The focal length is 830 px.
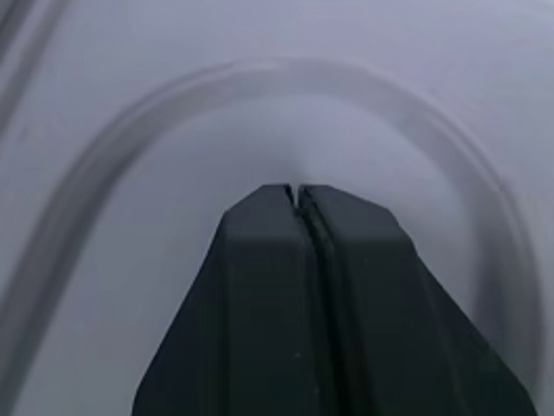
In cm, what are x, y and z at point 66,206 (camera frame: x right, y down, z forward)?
(-2.7, 0.0, 10.6)

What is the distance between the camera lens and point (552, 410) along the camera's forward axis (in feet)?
0.339

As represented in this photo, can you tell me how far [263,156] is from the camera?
11.2 centimetres

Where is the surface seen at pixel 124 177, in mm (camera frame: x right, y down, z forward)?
(-20, -4, 109)

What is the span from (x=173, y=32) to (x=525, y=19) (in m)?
0.051

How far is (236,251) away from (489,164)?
5.0 cm

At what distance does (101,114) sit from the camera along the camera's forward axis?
11.1 centimetres

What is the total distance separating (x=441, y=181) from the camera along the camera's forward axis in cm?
11.2

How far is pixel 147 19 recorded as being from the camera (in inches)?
4.59

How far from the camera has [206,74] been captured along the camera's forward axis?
0.375 feet

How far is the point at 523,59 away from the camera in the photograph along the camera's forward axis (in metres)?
0.118

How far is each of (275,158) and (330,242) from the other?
0.036 m

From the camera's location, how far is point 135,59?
11.4 centimetres

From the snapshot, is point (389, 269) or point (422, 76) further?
point (422, 76)

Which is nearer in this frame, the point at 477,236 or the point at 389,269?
the point at 389,269
